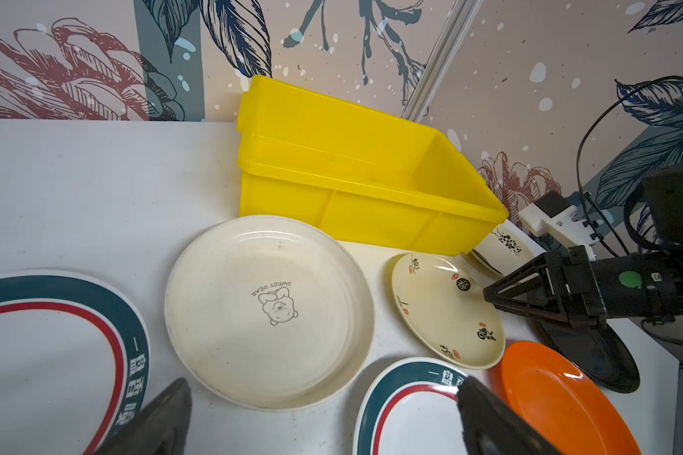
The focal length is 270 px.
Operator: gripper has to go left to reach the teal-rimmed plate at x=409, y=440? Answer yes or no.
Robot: no
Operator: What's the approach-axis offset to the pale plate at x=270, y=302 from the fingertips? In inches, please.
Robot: 6.5 inches
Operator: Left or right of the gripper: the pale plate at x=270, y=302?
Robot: left
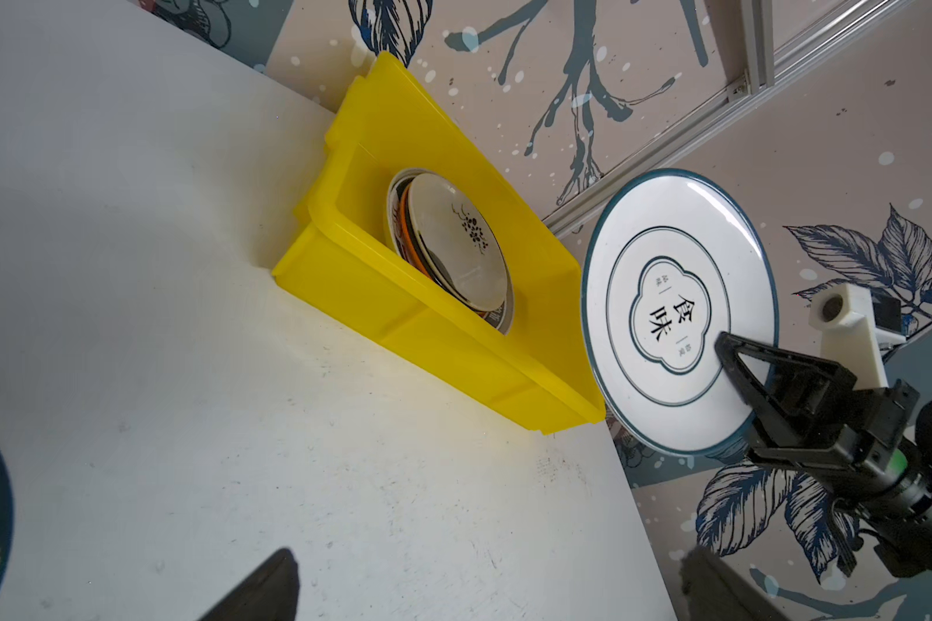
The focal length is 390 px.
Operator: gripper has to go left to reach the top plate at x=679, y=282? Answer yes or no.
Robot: no
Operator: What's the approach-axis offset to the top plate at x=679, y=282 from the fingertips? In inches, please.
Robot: 8.0 inches
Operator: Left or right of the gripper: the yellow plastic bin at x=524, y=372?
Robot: right
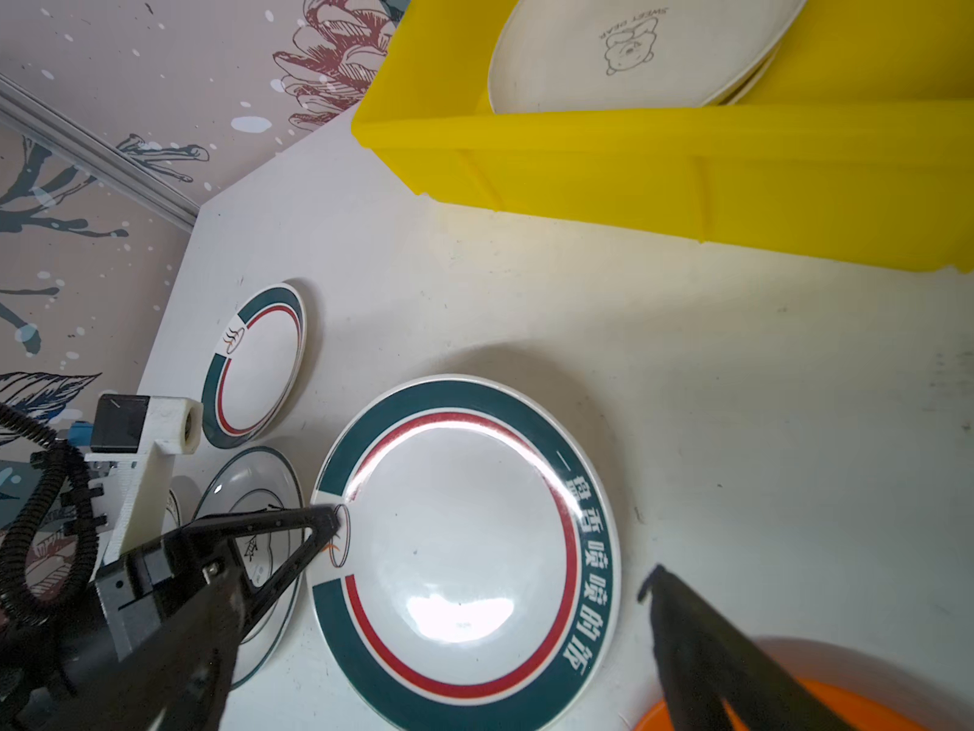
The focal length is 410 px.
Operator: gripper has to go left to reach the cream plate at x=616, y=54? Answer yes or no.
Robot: no
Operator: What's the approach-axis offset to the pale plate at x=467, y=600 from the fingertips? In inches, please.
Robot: 3.5 inches
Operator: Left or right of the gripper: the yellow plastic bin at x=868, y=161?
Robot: right
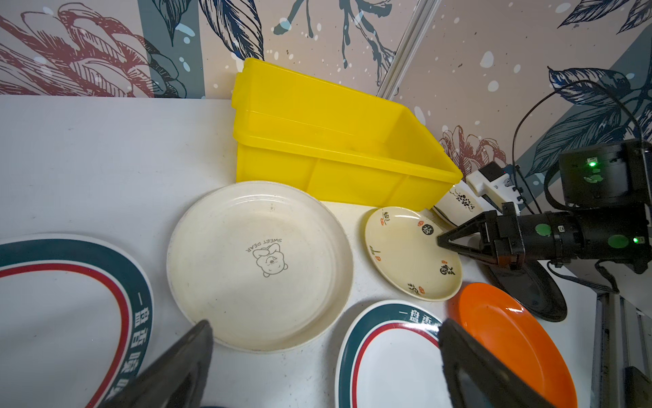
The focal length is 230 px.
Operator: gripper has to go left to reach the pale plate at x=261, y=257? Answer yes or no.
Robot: yes
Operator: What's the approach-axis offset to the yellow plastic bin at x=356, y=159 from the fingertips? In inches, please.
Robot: 9.8 inches
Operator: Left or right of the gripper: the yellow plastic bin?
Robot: right
